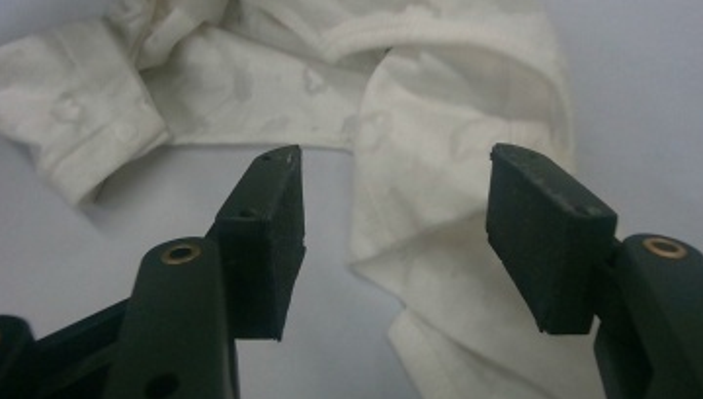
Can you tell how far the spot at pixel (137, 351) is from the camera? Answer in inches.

2.2 inches

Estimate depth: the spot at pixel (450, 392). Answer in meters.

0.133 meters

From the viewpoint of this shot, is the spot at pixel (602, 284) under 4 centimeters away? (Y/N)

N

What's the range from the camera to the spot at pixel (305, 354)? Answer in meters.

0.153 meters

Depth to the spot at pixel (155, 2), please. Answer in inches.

8.0 inches

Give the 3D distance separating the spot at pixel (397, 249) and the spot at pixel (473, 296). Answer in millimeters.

31 millimeters

